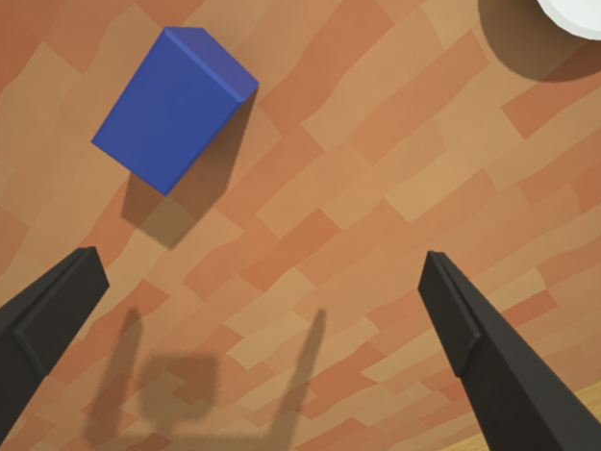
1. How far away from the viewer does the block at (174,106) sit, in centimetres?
around 11.5cm
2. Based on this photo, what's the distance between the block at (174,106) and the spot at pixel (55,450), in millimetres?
around 367mm
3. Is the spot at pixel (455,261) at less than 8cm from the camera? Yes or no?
no
